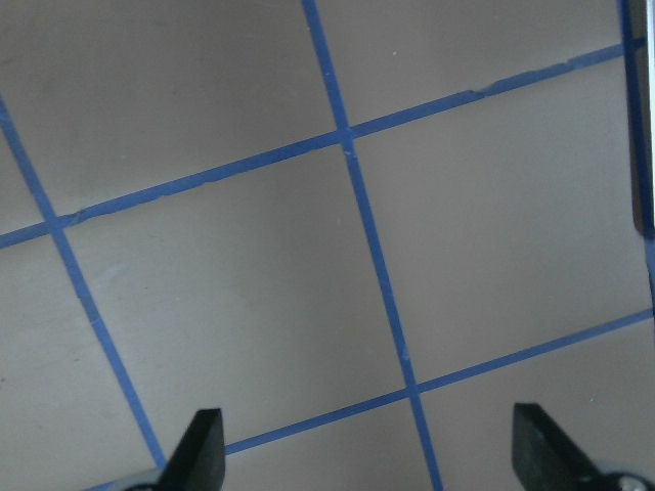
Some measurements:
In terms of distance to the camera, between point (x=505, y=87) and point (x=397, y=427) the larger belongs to point (x=397, y=427).
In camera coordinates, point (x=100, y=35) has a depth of 34 centimetres.
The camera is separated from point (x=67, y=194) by 37 centimetres.
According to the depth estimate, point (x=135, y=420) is 42 centimetres from the camera.
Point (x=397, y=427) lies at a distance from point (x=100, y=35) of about 41 centimetres.
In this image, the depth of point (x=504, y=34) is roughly 37 centimetres.
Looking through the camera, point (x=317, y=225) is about 39 centimetres away.
